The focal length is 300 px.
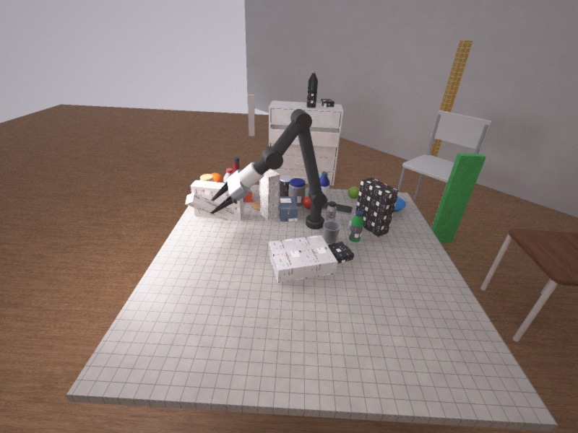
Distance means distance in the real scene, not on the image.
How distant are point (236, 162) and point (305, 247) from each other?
54.5 centimetres

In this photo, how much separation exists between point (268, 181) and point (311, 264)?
42.6 centimetres

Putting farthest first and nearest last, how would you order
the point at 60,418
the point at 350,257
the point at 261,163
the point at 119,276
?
1. the point at 119,276
2. the point at 60,418
3. the point at 350,257
4. the point at 261,163

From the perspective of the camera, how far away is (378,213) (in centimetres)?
127.1

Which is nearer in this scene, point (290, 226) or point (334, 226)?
point (334, 226)

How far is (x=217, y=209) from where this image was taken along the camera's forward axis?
1.154m

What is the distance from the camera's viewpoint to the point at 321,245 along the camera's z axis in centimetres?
114.3

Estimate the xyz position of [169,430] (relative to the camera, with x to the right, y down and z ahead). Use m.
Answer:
(-0.479, 0.857, 1.214)

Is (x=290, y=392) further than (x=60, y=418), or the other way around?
(x=60, y=418)

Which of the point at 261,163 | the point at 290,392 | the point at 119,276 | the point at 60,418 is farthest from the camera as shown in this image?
the point at 119,276

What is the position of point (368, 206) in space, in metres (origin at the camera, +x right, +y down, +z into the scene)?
(0.344, -0.042, 1.306)

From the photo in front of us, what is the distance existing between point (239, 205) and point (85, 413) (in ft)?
3.507

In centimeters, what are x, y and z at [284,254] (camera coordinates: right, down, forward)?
(-1.7, 13.6, 109.0)

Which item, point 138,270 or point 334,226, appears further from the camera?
point 138,270

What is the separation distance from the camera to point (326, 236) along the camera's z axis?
1235mm

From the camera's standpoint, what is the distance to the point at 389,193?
1.200m

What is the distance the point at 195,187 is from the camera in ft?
4.307

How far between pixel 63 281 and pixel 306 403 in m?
1.852

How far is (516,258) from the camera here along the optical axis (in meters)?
2.259

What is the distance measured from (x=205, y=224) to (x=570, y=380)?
6.186 feet

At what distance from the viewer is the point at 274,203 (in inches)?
53.59

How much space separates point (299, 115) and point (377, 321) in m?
0.723

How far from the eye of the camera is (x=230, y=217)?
1.235 m
